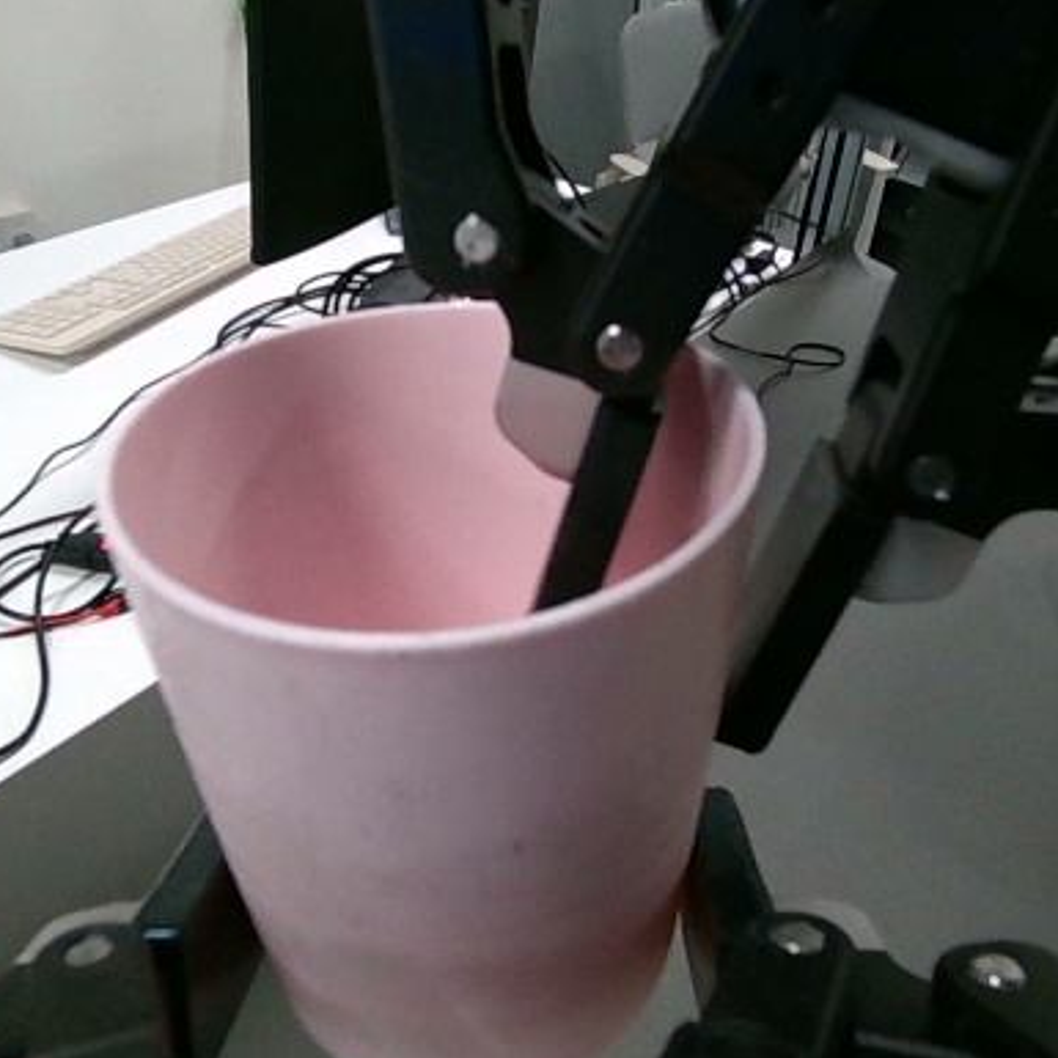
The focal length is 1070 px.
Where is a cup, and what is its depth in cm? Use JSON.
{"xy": [446, 776], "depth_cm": 9.1}
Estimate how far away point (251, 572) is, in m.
0.138
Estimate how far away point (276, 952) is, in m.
0.125
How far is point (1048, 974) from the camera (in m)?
0.104
